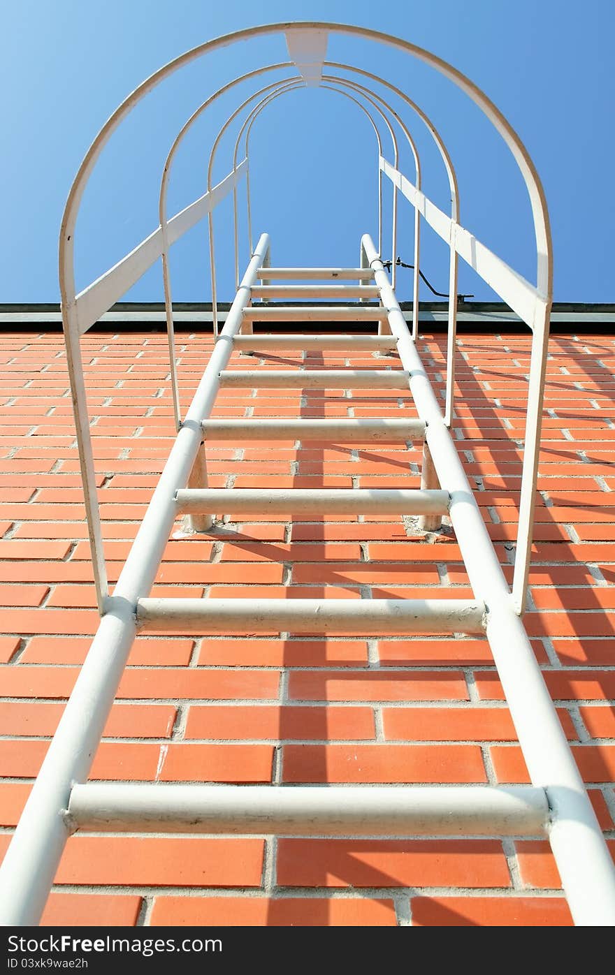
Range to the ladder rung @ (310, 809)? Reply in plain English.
That's 0.921 m.
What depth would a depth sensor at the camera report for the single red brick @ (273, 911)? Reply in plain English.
Roughly 1.072 m from the viewpoint.
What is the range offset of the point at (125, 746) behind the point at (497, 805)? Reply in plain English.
The gap is 0.325 m.
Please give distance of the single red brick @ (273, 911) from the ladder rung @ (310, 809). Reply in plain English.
0.223 m or so.
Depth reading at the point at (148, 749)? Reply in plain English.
Estimated at 1.242 m.
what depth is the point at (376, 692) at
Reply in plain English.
It's about 1.320 m away.
